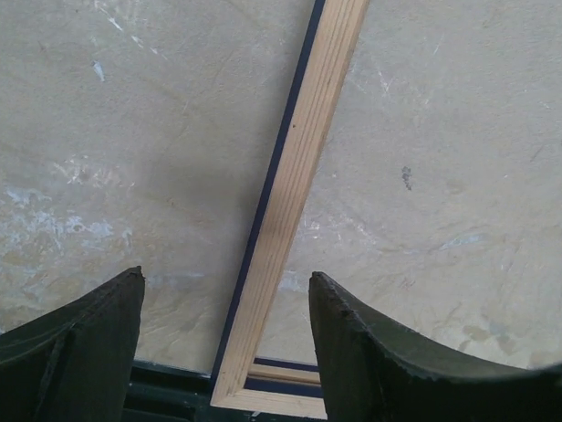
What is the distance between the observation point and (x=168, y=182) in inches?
6.96

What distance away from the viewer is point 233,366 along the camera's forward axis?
0.20 m

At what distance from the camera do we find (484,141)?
0.20 meters

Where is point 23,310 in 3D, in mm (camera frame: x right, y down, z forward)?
(-132, 51, 188)

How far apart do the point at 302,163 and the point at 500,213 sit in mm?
110

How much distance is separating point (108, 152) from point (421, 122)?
14.3 cm

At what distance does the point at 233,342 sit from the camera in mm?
200

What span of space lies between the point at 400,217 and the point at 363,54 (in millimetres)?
81

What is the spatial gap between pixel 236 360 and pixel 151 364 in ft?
0.17

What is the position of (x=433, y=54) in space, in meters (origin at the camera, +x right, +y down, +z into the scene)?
(0.066, -0.068, 0.175)

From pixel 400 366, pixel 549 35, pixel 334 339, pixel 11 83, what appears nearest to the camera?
pixel 400 366

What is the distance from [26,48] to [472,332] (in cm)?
27.0

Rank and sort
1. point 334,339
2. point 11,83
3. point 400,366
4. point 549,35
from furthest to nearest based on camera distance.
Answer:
1. point 549,35
2. point 11,83
3. point 334,339
4. point 400,366

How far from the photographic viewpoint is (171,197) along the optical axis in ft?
0.59

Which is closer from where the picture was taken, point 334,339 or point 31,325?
point 31,325

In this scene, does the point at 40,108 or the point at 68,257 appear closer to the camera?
the point at 40,108

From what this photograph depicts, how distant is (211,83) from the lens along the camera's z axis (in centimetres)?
16.5

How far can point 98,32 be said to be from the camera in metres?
0.15

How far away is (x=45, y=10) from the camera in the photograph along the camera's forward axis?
0.474 ft

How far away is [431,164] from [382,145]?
28 millimetres

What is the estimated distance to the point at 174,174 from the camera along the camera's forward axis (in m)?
0.18

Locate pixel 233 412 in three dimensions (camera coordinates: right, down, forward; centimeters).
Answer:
(-2.9, 12.0, 23.0)

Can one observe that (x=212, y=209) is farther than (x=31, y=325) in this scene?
Yes
